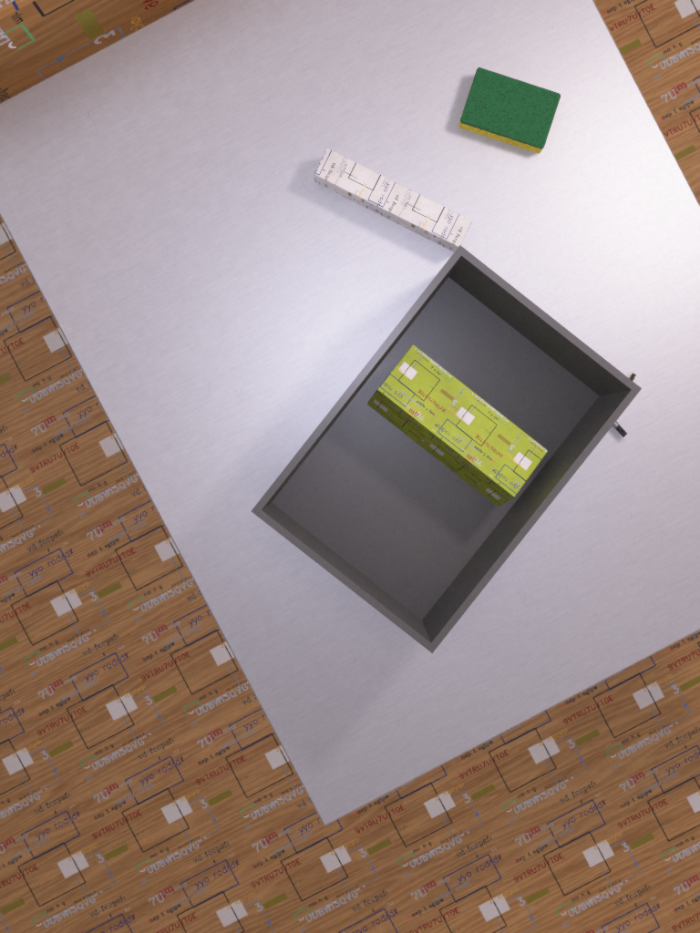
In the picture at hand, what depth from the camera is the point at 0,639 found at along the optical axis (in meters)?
2.145

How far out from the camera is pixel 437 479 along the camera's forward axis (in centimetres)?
146.0

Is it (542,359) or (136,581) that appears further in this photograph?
(136,581)

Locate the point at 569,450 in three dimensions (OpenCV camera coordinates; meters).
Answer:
(0.262, -0.019, 1.374)

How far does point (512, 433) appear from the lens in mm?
1389

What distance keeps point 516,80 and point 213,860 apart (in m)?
1.491

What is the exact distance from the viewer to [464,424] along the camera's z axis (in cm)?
138.1

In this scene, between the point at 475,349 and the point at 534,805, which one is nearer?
the point at 475,349

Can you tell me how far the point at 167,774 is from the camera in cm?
215.0

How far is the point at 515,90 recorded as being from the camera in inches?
56.06

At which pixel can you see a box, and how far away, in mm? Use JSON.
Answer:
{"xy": [391, 199], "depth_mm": 1413}

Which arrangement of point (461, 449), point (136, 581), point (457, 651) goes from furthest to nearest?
point (136, 581), point (457, 651), point (461, 449)

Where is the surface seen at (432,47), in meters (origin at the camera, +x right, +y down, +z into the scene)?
(0.104, -0.529, 1.452)

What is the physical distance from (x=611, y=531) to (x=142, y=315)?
0.656m

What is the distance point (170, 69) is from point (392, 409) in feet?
1.697

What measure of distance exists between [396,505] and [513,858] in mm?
1005

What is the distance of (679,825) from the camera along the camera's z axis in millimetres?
2151

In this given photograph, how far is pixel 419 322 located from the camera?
1.456 metres
